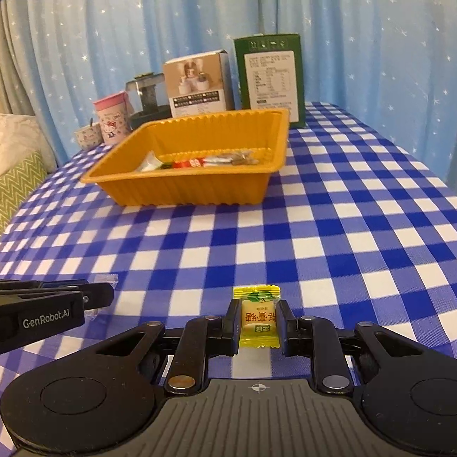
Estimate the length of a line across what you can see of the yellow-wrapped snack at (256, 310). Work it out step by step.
True span ≈ 3.5 cm
Opposite edges: (256, 285), (256, 347)
Span in pixels = 347 - 285 = 62 px
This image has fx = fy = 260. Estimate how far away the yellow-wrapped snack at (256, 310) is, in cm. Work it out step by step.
Distance = focal length * true span / span in pixels = 260 * 3.5 / 62 = 14.7 cm
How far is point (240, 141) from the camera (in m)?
0.424
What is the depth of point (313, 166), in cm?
37.5
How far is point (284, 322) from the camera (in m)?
0.105
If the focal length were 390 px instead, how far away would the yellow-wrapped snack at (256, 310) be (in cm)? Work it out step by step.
Distance = focal length * true span / span in pixels = 390 * 3.5 / 62 = 22.0 cm
